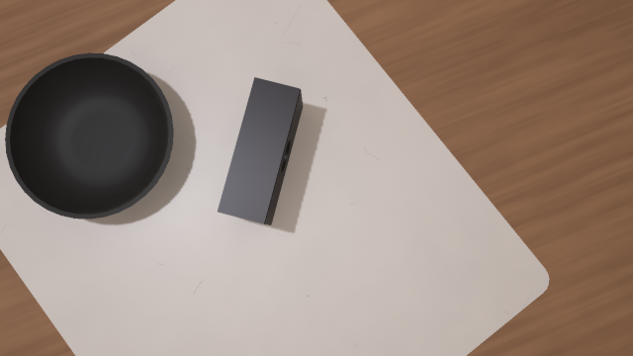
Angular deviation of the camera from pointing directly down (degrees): 6
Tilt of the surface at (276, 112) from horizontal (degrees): 0
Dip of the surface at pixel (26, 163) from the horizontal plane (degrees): 61
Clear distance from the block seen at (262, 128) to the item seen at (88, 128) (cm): 4.1
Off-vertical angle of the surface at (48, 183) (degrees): 43
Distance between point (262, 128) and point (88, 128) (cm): 12.9
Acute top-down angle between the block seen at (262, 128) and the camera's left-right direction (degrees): 75
